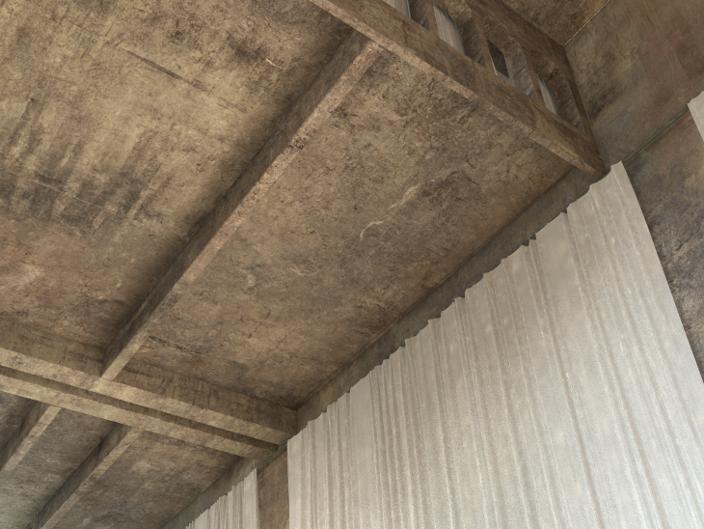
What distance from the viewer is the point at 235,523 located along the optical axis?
50.3 feet

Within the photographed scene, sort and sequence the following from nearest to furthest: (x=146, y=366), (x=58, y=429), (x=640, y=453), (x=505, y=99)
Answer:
(x=640, y=453) → (x=505, y=99) → (x=146, y=366) → (x=58, y=429)

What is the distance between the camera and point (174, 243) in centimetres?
1202

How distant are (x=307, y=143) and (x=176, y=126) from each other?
159 cm

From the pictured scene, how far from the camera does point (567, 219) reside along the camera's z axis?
10.9 meters

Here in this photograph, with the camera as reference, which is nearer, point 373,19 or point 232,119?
point 373,19

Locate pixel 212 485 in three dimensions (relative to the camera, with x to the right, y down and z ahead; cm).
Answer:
(-288, 453, 1721)

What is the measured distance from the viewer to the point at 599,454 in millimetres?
8938

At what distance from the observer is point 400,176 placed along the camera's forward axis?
37.1 ft

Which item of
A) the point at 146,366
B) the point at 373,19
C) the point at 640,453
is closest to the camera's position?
the point at 640,453

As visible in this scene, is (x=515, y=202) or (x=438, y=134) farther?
(x=515, y=202)

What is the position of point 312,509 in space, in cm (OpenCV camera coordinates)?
(-63, 392, 1333)

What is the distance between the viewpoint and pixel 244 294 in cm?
1290

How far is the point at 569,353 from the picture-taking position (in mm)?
9875

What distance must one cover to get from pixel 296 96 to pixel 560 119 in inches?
132

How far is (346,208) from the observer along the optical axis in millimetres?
11687

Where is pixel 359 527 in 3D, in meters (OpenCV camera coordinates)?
(0.10, 3.85, 12.11)

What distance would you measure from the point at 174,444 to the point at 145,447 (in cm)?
55

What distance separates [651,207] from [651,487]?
3400mm

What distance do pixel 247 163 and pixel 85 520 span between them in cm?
1079

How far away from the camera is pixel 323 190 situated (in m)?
11.4

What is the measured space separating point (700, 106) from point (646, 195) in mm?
1128

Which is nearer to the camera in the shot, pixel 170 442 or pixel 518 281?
pixel 518 281
